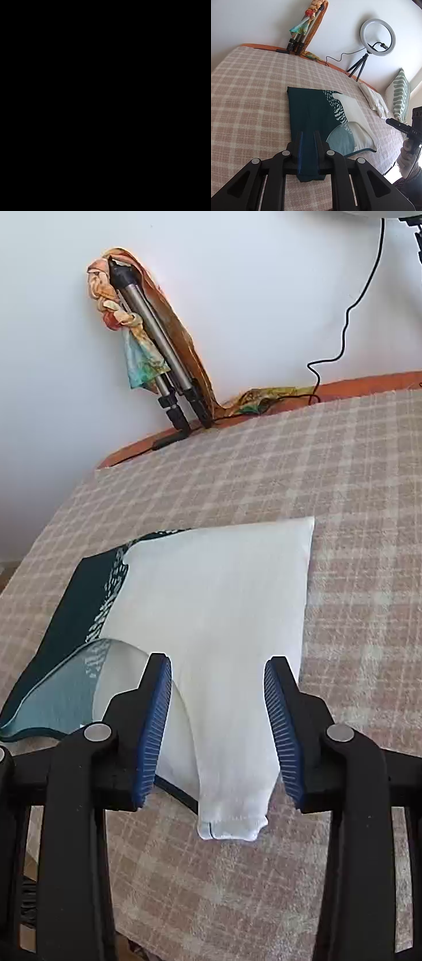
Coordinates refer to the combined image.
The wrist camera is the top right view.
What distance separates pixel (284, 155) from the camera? About 2.7 inches
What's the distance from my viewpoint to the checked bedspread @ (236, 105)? About 6.5 inches
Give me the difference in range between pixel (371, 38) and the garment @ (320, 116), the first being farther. About 9.5 inches
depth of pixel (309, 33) About 15.1 inches
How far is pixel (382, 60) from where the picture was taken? About 24.8 inches
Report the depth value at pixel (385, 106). About 22.3 inches
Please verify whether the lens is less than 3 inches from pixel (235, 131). No
